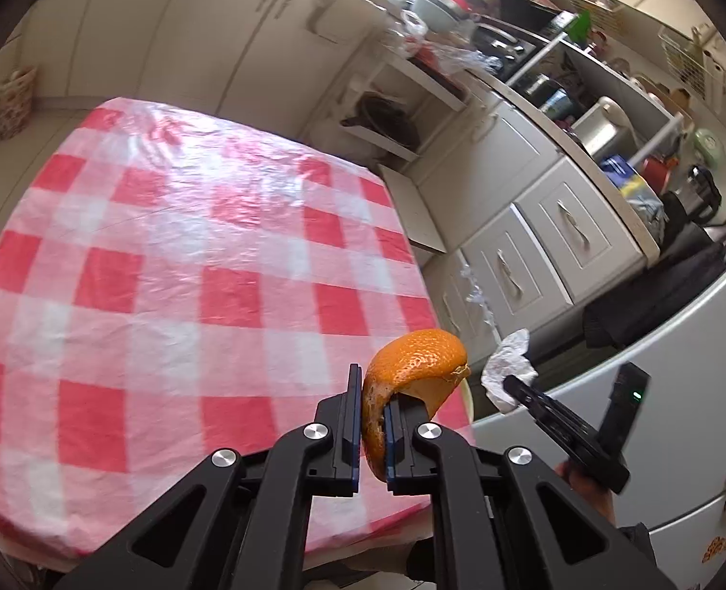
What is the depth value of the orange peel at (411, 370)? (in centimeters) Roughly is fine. 9 centimeters
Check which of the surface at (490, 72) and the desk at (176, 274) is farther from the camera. the surface at (490, 72)
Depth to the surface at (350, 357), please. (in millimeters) 267 millimeters
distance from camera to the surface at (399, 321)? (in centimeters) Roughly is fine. 33 centimeters
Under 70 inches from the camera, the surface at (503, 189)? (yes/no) yes
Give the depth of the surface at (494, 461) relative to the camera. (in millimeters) 67 millimeters
